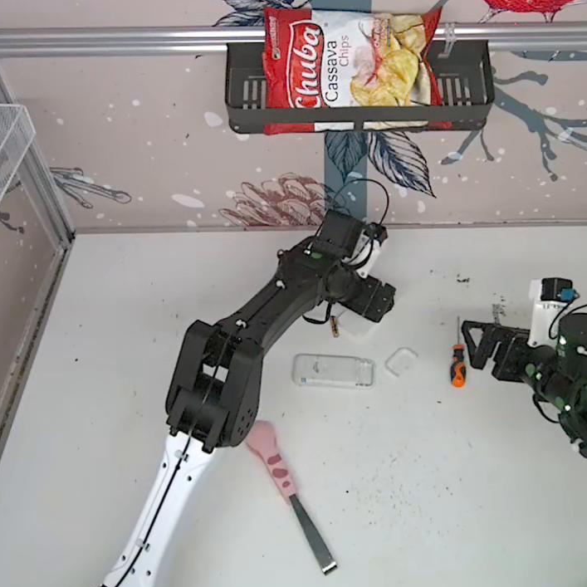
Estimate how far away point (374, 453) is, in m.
0.928
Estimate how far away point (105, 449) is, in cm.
94.2
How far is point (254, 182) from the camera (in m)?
1.202
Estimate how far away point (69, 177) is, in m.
1.177
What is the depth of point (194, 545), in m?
0.845
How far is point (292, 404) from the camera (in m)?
0.977
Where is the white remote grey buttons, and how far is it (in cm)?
(310, 370), 100.6 cm
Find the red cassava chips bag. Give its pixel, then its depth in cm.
(323, 69), 88.7 cm
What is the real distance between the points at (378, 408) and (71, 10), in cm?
78.9
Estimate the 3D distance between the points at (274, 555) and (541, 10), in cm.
91.2
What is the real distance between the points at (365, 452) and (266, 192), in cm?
56.1
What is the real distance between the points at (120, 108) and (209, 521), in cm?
71.2
